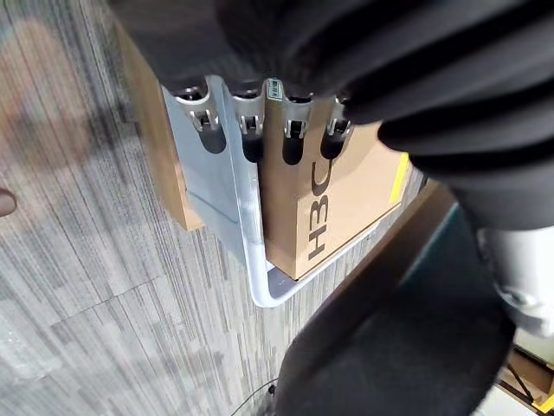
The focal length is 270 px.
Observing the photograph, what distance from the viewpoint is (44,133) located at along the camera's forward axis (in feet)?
1.778

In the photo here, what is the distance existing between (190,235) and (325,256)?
1.849 feet

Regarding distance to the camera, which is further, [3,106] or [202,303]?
[202,303]

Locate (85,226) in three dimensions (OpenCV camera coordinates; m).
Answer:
(-0.482, 0.009, 0.661)

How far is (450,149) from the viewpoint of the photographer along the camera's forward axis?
60 mm

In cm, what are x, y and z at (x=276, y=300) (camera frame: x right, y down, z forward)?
(-1.0, 13.3, 46.5)

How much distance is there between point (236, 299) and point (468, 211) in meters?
1.120

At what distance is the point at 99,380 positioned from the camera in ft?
2.801

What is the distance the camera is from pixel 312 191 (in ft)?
1.094

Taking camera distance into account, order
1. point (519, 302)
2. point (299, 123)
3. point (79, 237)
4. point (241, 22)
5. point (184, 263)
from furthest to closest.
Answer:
point (184, 263) → point (79, 237) → point (299, 123) → point (519, 302) → point (241, 22)

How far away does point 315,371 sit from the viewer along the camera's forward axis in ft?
0.359

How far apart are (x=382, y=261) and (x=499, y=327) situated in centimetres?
5.1

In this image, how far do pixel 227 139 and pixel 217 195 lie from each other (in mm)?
148

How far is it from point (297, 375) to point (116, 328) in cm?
91.1

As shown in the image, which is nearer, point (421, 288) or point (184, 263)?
point (421, 288)

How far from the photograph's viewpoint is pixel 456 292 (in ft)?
0.379

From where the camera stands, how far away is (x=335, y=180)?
1.169 feet

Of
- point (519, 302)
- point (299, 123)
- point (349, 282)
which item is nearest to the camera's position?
point (519, 302)

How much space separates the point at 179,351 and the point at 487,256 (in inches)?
45.30

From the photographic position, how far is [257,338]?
4.397 ft

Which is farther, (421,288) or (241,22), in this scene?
(421,288)

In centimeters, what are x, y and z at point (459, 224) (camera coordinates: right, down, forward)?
(8.6, 0.1, 13.2)

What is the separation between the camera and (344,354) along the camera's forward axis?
0.108m
